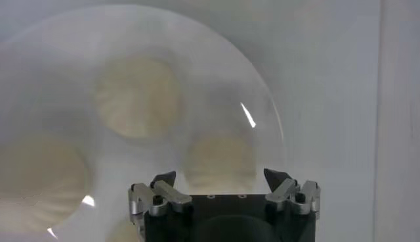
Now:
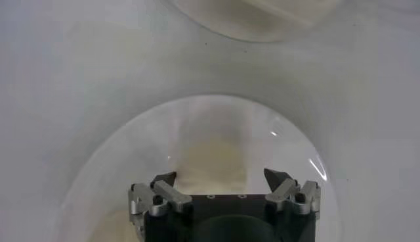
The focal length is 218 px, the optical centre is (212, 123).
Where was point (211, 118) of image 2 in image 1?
[134, 32]
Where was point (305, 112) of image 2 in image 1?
[246, 36]
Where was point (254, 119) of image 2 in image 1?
[185, 35]
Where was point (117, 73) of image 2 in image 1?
out of view
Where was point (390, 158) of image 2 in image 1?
[338, 90]
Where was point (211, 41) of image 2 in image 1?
out of view
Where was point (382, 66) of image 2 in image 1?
out of view
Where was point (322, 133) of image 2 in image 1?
[266, 60]
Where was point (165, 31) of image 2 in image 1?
out of view
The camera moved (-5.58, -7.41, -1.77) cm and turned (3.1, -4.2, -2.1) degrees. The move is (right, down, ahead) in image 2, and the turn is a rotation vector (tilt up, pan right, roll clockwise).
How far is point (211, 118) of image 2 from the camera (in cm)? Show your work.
In image 1: (134, 32)
Lens distortion: small
Without the rotation = (134, 32) rotated by (-3.1, 4.2, 2.1) degrees = (156, 45)
Shift in y = 45 − 118 = -73 px
Pixels from centre = 45 − 123 = -78 px
Depth = (focal length × move down − pixels from centre × move ahead) / shift = (218 × (-7.41) − (-78) × (-1.77)) / (-73) = (-1615.38 − 138.06) / (-73) = -1753.44 / (-73) = 24.0 cm
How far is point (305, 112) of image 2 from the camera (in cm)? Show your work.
In image 1: (246, 36)
Lens distortion: small
Without the rotation = (246, 36) rotated by (-3.1, 4.2, 2.1) degrees = (265, 50)
Shift in y = 50 − 112 = -62 px
Pixels from centre = 50 − 123 = -73 px
Depth = (focal length × move down − pixels from centre × move ahead) / shift = (218 × (-7.41) − (-73) × (-1.77)) / (-62) = (-1615.38 − 129.21) / (-62) = -1744.59 / (-62) = 28.1 cm
